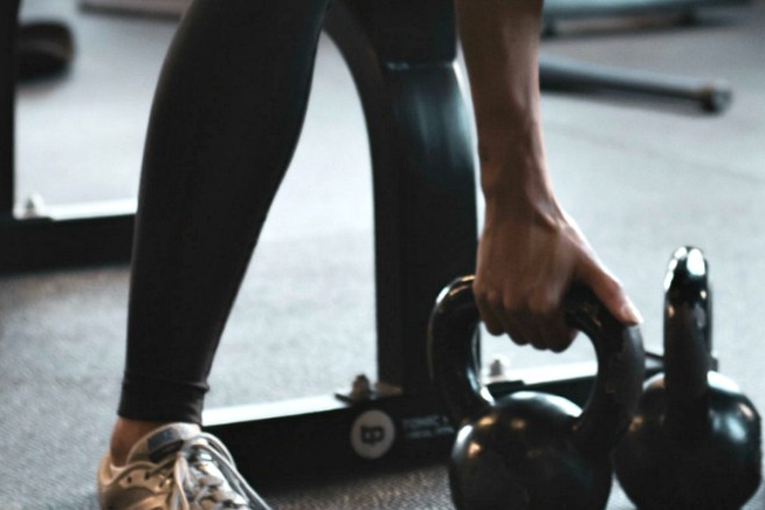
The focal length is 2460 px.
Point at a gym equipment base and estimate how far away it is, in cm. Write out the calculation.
Position in the image: (370, 425)
Endpoints: (231, 449), (661, 367)
Size in the image = √((661 − 231)² + (449 − 367)²) = 438 px
True size ≈ 44.3 cm
Depth = focal length × true size ÷ size in the image = 2460 × 44.3 ÷ 438 = 248.8 cm
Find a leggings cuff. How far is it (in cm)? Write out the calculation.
Position in the image: (160, 399)
Endpoints: (121, 395), (204, 402)
Size in the image = √((204 − 121)² + (402 − 395)²) = 83 px
True size ≈ 7.4 cm
Depth = focal length × true size ÷ size in the image = 2460 × 7.4 ÷ 83 = 219.3 cm
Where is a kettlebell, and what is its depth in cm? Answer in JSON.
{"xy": [532, 432], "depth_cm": 218.8}
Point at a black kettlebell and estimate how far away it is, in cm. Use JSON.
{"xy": [690, 418], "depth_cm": 227.4}
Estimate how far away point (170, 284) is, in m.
2.138
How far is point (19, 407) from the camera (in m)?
2.713
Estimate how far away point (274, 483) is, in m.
2.451
